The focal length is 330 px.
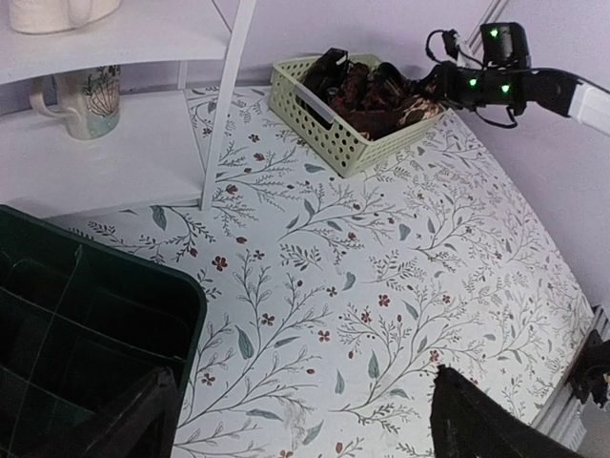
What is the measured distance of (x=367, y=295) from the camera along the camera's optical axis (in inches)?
14.77

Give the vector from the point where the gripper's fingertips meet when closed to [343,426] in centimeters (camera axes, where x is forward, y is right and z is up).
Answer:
(18.5, 4.1, -14.8)

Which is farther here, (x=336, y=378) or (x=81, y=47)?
(x=336, y=378)

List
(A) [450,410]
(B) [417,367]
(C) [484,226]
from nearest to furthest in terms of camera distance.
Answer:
(A) [450,410], (B) [417,367], (C) [484,226]

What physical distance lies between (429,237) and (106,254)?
1.385 feet

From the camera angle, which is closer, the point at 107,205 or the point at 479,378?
the point at 107,205

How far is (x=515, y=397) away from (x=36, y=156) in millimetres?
701

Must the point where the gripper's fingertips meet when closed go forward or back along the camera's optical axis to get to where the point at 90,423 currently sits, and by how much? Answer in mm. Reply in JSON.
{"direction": "back", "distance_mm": 37}

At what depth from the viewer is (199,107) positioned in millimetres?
472

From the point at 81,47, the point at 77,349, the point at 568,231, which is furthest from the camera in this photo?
the point at 568,231

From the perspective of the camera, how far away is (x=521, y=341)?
40.8 cm

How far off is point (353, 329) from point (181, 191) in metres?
0.241

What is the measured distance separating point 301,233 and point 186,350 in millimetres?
195

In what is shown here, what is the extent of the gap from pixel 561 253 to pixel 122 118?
954 mm

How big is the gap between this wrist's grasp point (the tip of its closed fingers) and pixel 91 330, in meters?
0.193

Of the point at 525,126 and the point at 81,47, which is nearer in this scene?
the point at 81,47

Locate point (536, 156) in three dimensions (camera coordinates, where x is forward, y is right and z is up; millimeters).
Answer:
(661, 589, 173)

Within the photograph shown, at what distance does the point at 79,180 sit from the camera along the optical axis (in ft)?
0.977

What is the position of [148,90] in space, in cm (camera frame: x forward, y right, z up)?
(47.8, -26.1, 22.8)

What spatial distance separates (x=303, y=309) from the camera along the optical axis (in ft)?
1.119

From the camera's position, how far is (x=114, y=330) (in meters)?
0.262

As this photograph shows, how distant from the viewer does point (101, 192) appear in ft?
0.986

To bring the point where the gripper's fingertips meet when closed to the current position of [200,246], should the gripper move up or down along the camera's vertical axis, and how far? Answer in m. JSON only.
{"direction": "up", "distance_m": 0.028}

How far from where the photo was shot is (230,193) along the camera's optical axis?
1.307 ft

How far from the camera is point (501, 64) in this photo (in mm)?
362

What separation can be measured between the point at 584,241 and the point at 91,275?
0.937 m

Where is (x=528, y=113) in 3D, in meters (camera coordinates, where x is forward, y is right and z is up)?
(0.649, 0.570, 0.280)
